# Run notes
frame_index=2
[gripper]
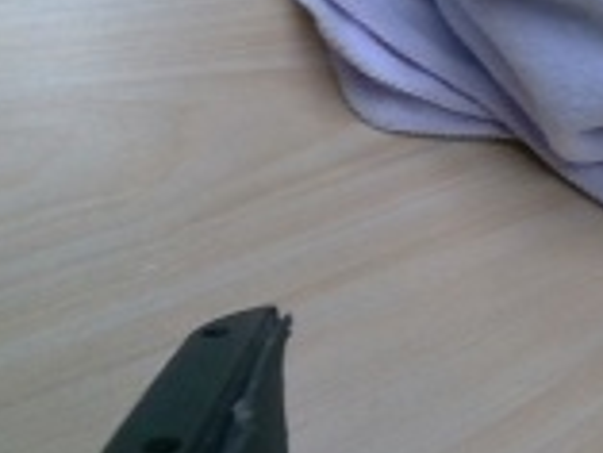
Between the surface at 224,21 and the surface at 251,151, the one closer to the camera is the surface at 251,151.
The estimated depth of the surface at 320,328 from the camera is 182 mm.
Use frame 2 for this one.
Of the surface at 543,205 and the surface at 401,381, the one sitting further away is the surface at 543,205.
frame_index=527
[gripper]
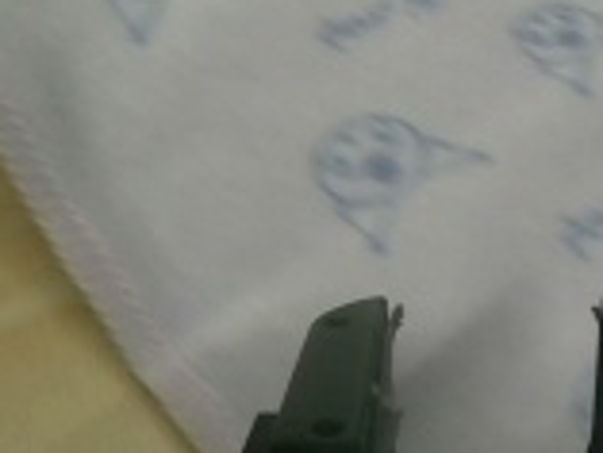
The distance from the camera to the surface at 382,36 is 172 mm.
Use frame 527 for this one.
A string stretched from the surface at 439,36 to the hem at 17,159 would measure 89 mm.
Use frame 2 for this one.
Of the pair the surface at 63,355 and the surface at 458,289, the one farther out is the surface at 458,289.
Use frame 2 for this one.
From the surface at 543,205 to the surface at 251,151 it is 81 mm.
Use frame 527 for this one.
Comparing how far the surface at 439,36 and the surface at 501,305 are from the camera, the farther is the surface at 439,36.
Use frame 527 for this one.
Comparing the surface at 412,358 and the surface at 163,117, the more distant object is the surface at 163,117.
